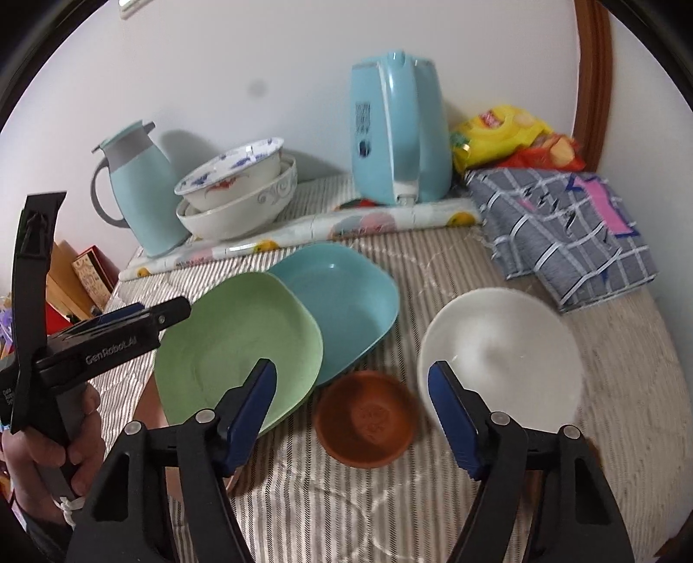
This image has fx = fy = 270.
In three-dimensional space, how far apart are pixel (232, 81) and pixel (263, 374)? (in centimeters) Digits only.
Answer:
46.3
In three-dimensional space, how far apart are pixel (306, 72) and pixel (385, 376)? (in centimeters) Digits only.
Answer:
43.9
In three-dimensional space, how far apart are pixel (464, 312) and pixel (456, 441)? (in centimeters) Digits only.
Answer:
12.0
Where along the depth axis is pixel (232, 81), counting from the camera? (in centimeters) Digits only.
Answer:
30.0
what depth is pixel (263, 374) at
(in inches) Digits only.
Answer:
3.8
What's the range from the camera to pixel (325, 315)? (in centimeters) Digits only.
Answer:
25.5
